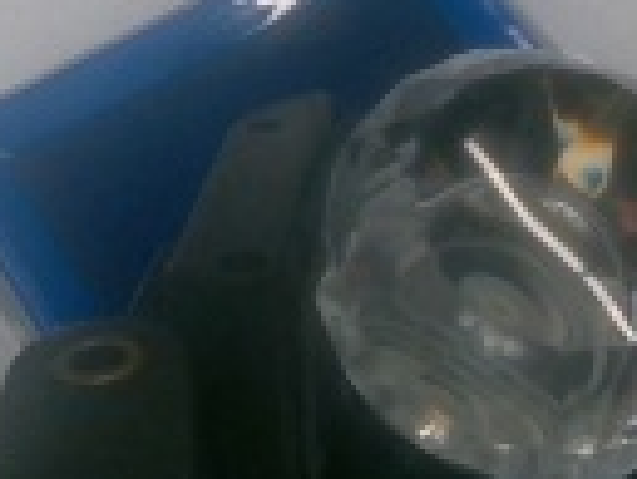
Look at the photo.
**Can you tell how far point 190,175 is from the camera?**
15.2 cm

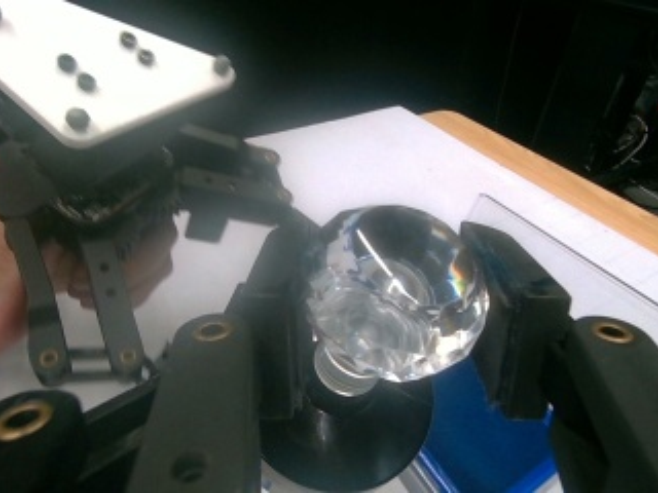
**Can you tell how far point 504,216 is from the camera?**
27.6 cm

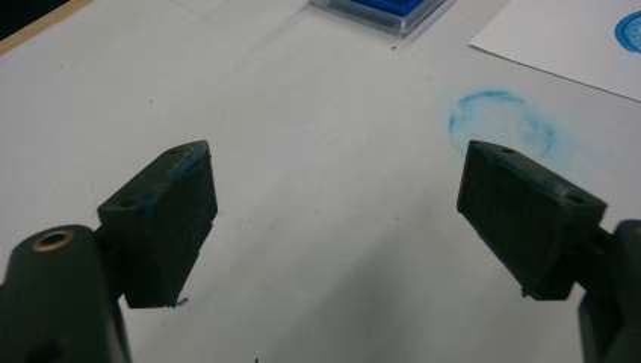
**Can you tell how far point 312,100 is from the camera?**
19.6 cm

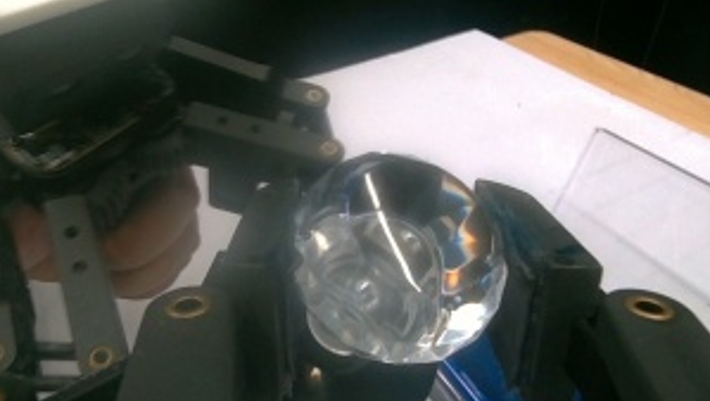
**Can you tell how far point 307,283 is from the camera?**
8.7 cm

